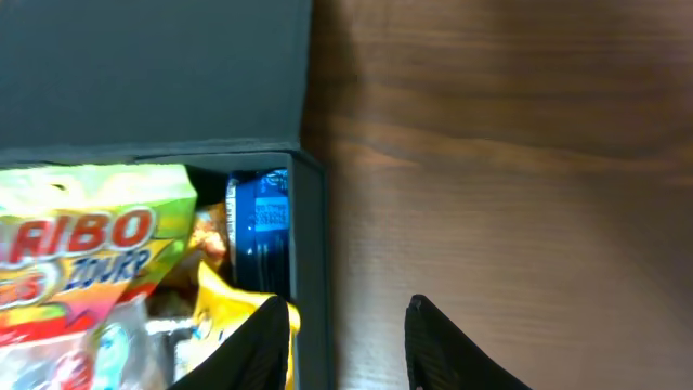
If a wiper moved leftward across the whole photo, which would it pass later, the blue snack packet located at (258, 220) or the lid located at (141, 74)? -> the lid
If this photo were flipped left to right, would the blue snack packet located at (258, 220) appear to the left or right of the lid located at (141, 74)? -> left
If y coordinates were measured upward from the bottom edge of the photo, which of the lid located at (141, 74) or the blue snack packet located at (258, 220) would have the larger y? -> the lid
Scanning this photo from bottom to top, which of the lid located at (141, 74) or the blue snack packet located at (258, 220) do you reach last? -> the lid
